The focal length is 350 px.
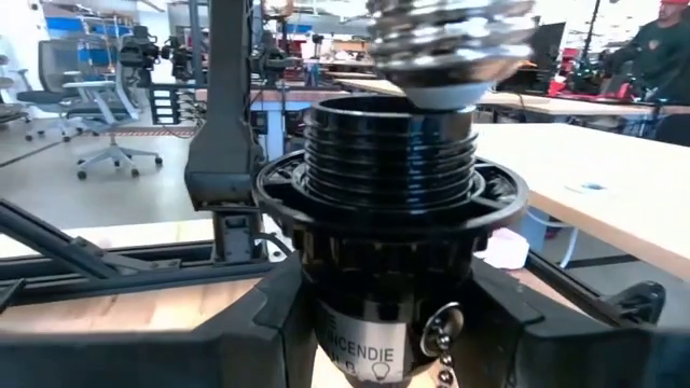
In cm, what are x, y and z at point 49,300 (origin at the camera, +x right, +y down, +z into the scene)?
(-30.0, 11.0, 34.9)

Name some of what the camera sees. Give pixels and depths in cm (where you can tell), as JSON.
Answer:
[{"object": "black socket", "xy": [390, 232], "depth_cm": 6.5}, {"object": "small bead chain", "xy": [445, 359]}]

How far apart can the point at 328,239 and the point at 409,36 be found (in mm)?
42

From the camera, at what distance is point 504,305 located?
63 millimetres

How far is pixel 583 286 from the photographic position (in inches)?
14.85

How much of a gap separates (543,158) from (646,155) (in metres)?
0.276

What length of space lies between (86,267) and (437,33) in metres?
0.414

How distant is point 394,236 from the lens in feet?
0.212

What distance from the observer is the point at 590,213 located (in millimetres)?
440

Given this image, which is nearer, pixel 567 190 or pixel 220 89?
pixel 220 89

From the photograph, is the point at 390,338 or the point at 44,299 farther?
the point at 44,299

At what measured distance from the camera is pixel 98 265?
1.160ft

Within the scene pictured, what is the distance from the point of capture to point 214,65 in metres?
0.370

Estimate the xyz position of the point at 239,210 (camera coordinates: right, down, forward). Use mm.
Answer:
(-116, 21, 386)

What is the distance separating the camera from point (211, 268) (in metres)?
0.393

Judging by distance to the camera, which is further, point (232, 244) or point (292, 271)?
point (232, 244)

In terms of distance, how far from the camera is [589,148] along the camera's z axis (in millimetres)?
818

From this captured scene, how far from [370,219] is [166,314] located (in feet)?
1.145
